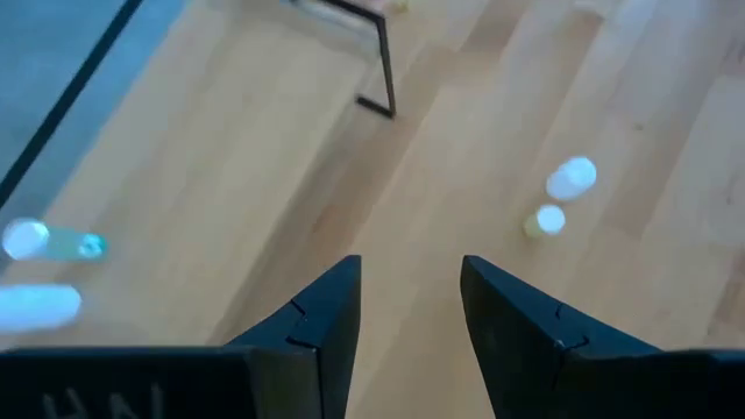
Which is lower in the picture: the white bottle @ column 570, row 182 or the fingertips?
In the picture, the fingertips appear lower than the white bottle @ column 570, row 182.
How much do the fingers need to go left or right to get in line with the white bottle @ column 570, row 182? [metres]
From here, 0.187 m right.
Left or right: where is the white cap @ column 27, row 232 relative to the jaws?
Looks like left.
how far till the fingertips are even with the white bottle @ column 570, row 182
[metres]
Approximately 0.273 m.
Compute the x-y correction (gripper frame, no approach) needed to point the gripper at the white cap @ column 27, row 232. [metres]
The gripper should go 0.256 m left and 0.047 m down.
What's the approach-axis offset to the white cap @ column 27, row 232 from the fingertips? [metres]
Around 0.145 m forward.
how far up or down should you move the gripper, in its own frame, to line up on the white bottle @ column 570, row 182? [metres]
Shift 0.045 m down.
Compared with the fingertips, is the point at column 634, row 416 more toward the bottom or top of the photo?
The point at column 634, row 416 is nearer the bottom of the photo than the fingertips.
